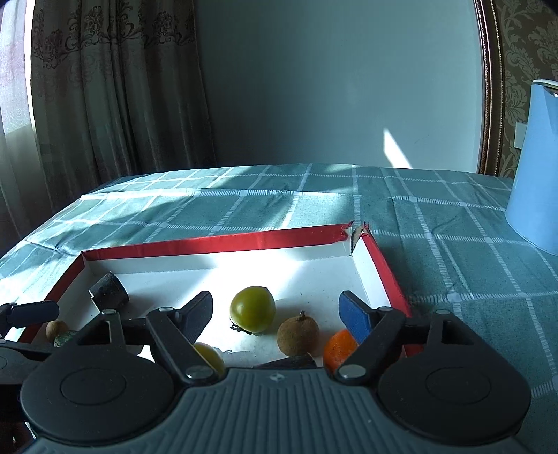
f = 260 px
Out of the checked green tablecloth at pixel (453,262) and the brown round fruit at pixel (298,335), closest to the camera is the brown round fruit.
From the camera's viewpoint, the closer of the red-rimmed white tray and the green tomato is the green tomato.
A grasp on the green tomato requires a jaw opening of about 3 cm.
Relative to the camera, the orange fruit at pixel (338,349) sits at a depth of 14 cm.
